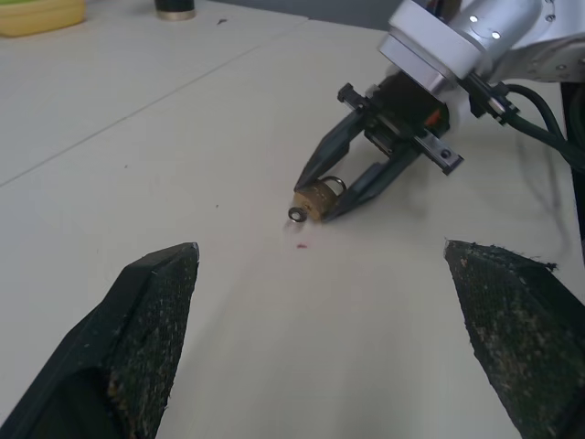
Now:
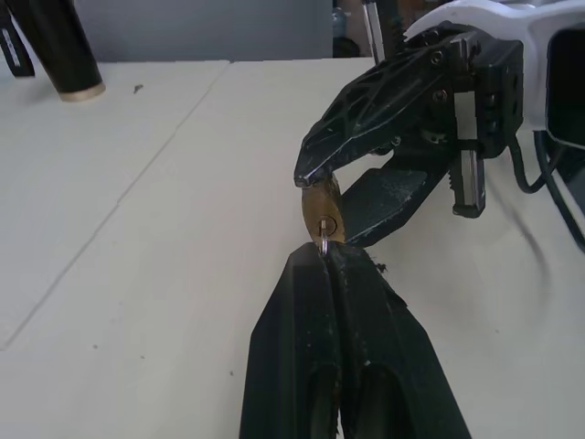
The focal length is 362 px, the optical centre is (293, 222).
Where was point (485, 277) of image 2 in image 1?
[455, 204]
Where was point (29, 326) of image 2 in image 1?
[80, 145]
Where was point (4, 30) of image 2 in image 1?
out of view
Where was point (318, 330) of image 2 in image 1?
on the gripper
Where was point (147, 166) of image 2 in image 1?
[207, 73]
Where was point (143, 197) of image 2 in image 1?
[196, 91]
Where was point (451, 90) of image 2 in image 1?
moved
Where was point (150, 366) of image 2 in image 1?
[157, 187]
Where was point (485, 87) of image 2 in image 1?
moved
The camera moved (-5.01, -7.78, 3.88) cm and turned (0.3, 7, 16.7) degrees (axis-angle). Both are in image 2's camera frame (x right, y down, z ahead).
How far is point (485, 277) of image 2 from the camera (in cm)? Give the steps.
Match in image 1: (455, 204)
Lens distortion: small
With the camera's turn undone = (455, 204) rotated by (-0.3, -7, -16.7) degrees = (394, 169)
Shift in y = 169 − 277 = -108 px
Pixels from centre = 169 − 222 = -53 px
Depth = (focal length × move down − pixels from centre × move ahead) ÷ shift = (362 × (-7.78) − (-53) × 3.88) ÷ (-108) = (-2816.36 − (-205.64)) ÷ (-108) = -2610.72 ÷ (-108) = 24.2 cm
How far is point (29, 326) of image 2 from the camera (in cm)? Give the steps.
Match in image 1: (80, 145)
Lens distortion: small
With the camera's turn undone = (80, 145) rotated by (-0.3, -7, -16.7) degrees = (2, 217)
Shift in y = 217 − 326 = -109 px
Pixels from centre = 217 − 222 = -5 px
Depth = (focal length × move down − pixels from centre × move ahead) ÷ shift = (362 × (-7.78) − (-5) × 3.88) ÷ (-109) = (-2816.36 − (-19.4)) ÷ (-109) = -2796.96 ÷ (-109) = 25.7 cm
